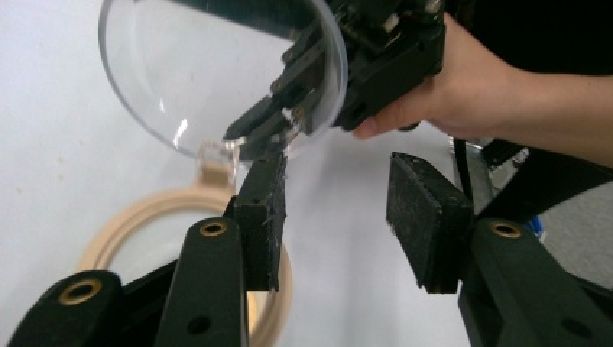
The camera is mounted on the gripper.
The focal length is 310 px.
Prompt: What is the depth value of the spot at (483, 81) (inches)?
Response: 8 inches

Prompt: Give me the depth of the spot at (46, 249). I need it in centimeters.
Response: 19 centimeters

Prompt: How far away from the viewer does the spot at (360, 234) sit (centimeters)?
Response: 26 centimeters

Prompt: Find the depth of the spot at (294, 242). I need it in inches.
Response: 9 inches

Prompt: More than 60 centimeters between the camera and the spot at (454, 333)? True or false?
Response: false

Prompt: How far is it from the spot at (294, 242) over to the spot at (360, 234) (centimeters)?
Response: 6 centimeters

